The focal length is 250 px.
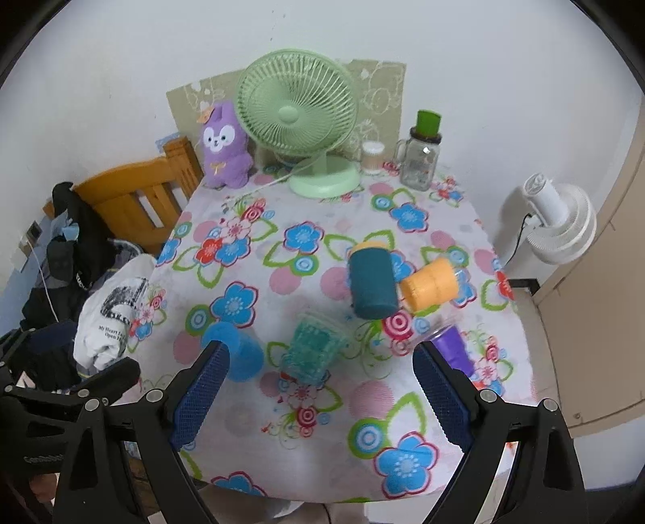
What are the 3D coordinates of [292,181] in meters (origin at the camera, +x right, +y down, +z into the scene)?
(-0.067, -0.223, 0.555)

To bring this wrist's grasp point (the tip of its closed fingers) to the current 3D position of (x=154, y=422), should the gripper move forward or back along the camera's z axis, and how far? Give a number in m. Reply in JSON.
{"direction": "back", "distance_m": 0.073}

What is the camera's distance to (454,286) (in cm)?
31.6

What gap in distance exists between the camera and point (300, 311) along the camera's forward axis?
1.228 feet

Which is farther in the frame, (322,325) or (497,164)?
(497,164)

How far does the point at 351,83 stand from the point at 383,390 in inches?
17.78

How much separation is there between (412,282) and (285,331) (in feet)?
0.642

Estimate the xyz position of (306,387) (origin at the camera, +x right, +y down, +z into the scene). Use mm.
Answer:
(-19, 150, 307)

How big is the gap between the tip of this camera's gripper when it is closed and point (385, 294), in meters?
0.213

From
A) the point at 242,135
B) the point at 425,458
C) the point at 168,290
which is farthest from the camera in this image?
the point at 242,135

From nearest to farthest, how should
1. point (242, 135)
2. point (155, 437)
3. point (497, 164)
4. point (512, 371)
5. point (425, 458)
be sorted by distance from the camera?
1. point (155, 437)
2. point (425, 458)
3. point (512, 371)
4. point (242, 135)
5. point (497, 164)

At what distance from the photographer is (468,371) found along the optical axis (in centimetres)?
25.2

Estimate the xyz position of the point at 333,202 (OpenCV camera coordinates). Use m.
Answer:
(0.027, -0.158, 0.518)

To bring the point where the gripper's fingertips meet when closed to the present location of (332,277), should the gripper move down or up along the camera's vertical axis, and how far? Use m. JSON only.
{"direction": "up", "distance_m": 0.034}

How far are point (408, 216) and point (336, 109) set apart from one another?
0.261m

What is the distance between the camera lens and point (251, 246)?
460mm

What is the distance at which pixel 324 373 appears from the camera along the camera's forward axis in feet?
1.041

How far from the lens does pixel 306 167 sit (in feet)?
1.731

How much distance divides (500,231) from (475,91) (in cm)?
58.7

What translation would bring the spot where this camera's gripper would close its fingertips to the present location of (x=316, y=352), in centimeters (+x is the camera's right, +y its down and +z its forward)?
(-0.6, 5.3, 14.9)

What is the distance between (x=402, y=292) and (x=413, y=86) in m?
0.490

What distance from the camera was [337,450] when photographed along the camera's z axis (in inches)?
10.06

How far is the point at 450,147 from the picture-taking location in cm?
55.9

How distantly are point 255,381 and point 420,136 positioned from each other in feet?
1.789

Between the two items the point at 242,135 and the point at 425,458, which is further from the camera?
the point at 242,135

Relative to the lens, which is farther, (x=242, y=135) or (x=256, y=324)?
(x=242, y=135)

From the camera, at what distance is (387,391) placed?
29.6 cm
